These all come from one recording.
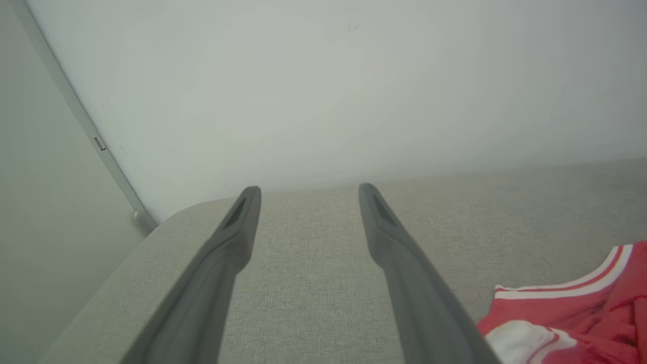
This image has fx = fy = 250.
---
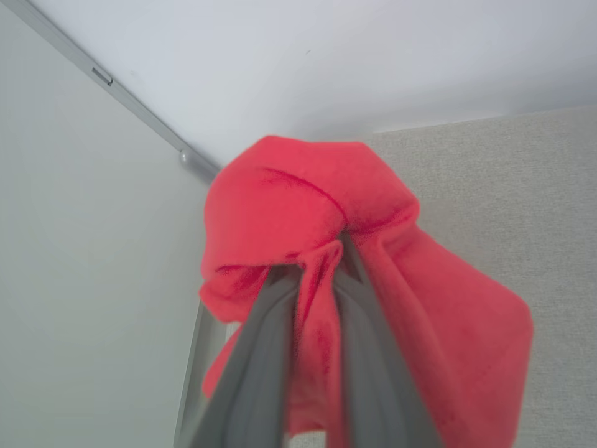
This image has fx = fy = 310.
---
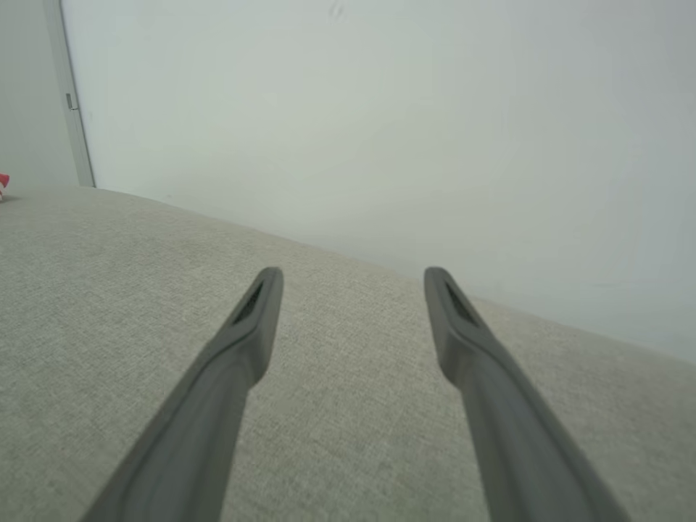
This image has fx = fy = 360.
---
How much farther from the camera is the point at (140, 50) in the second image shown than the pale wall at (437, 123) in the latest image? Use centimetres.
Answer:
6.5 centimeters
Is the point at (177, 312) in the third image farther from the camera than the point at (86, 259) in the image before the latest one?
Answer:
No
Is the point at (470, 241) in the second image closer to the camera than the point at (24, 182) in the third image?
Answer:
Yes
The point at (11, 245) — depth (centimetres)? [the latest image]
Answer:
Approx. 28.4 centimeters
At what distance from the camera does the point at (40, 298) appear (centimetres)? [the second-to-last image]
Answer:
Approx. 42.1 centimeters
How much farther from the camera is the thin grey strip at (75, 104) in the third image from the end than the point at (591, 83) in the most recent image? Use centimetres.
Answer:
20.9 centimeters
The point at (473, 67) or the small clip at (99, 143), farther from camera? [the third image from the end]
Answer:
The small clip at (99, 143)
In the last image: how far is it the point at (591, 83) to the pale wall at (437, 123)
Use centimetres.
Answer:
Approx. 16.1 centimeters
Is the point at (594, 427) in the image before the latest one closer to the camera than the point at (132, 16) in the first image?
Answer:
Yes
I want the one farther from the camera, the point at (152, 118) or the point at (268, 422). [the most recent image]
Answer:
The point at (152, 118)
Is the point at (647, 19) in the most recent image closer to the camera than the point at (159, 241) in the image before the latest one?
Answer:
Yes
